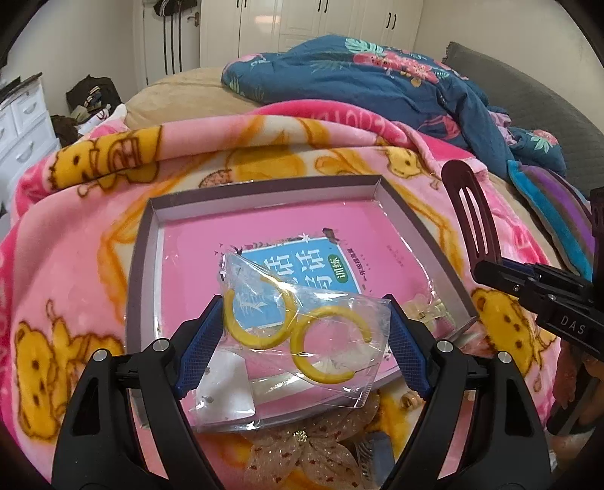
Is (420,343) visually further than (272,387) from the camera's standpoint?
No

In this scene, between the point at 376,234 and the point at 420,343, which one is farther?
the point at 376,234

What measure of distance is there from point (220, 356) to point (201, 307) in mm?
54

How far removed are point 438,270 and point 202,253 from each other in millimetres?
260

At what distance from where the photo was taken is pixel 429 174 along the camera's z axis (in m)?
0.394

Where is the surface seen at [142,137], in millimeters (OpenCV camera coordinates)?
(-225, -147, 248)

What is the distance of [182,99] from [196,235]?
65.7 cm

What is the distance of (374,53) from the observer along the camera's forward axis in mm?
429

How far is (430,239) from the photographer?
0.241m

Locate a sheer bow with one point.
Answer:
(313,448)

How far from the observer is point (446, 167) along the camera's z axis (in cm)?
16.4

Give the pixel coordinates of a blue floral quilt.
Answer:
(378, 75)

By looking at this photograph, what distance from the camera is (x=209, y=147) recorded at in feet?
1.008

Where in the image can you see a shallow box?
(145,241)

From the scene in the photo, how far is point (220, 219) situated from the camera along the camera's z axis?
0.259m

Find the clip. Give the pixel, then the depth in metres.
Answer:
(472,211), 0.158 metres

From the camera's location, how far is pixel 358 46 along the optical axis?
441mm

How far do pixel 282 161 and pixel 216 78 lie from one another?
33.42 inches

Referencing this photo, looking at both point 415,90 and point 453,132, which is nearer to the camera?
point 415,90

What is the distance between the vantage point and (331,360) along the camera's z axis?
0.091 meters

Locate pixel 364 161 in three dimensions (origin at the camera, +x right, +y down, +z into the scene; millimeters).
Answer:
(107, -137, 376)
